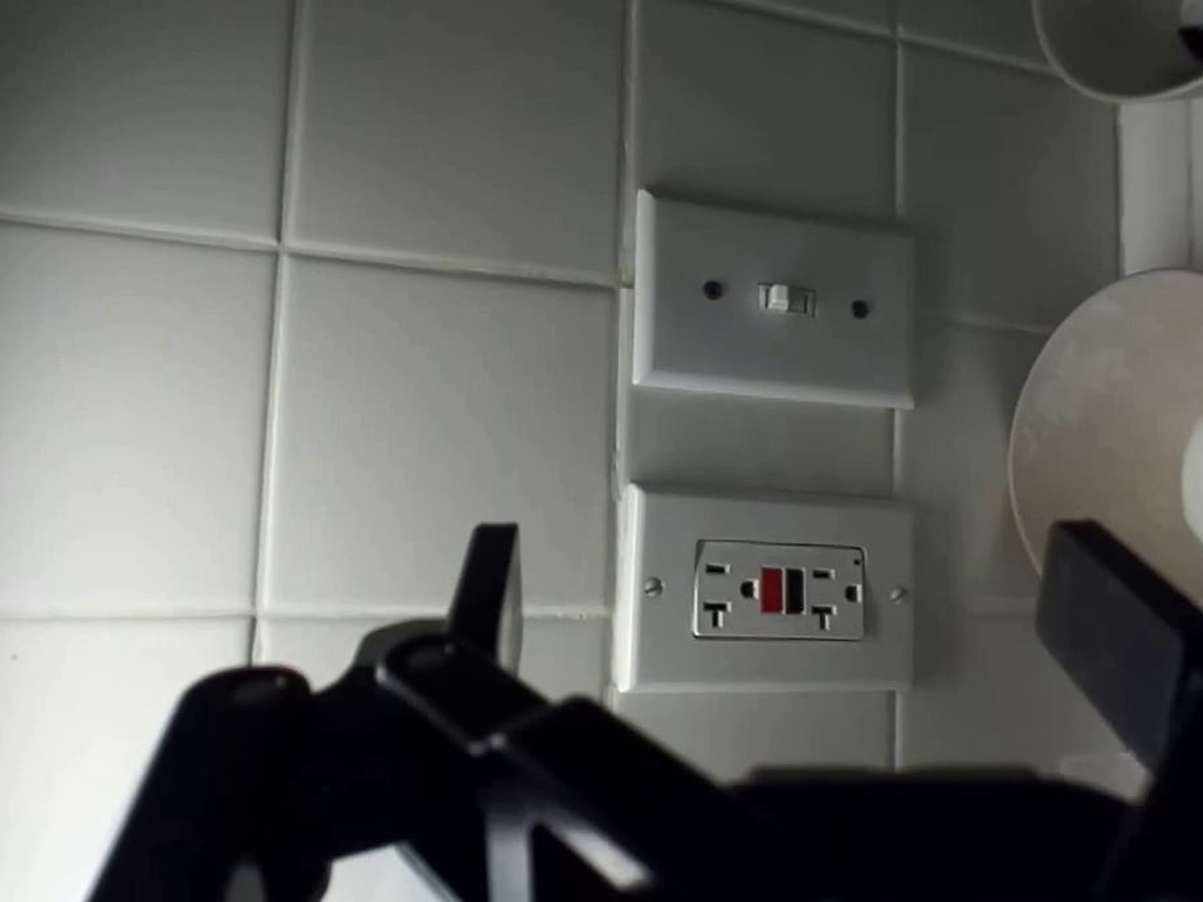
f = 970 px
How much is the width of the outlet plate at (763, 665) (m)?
0.07
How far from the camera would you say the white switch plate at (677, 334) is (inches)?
13
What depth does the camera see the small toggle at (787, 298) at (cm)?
35
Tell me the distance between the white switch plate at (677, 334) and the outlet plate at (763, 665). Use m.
0.12
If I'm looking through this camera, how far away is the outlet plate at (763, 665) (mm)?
337
